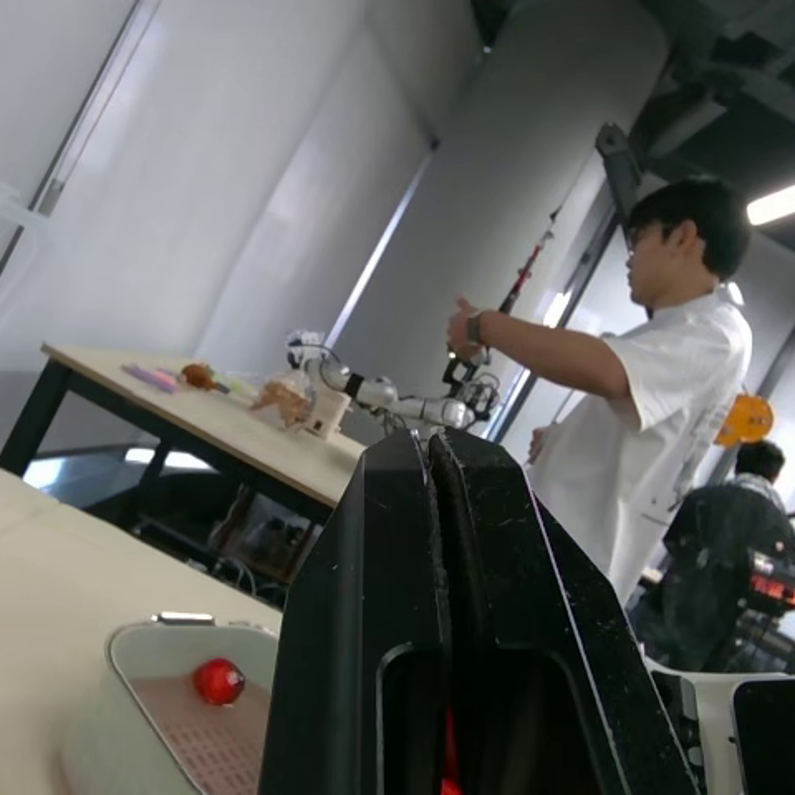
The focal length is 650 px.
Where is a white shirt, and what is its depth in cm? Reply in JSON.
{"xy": [613, 476], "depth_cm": 110.9}
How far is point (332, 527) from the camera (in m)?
0.073
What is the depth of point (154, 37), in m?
1.266
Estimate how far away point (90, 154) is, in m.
1.251
